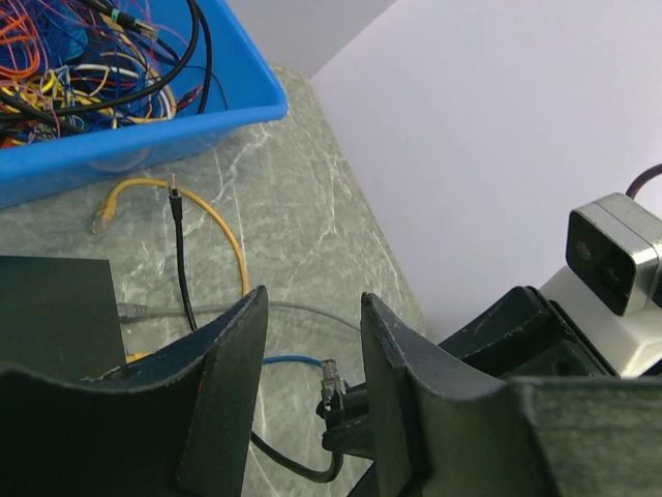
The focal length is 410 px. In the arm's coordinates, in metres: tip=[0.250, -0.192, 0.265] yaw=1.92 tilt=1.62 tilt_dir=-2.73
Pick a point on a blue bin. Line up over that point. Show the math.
Blue bin: pixel (37, 170)
Spot straight below the gripper: (49, 447)
Offset right in the image ~ -0.101 m
Offset up in the image ~ 0.095 m
Image right, in the arm's axes = (cos(yaw), sin(yaw)) = (cos(1.92), sin(1.92)) = (-0.342, 0.940)
Image up, in the arm's axes = (-sin(yaw), cos(yaw)) = (-0.940, -0.342)
Move = offset right * image right + offset up * image up = -0.101 * (-0.342, 0.940) + 0.095 * (-0.940, -0.342) = (-0.055, -0.127) m
Target = tip + move = (0.250, -0.192) + (-0.055, -0.127) = (0.195, -0.319) m
Length of the move = sqrt((-0.055)**2 + (-0.127)**2) = 0.138 m
Already lined up (within 0.02 m)? 0.138 >= 0.02, so no
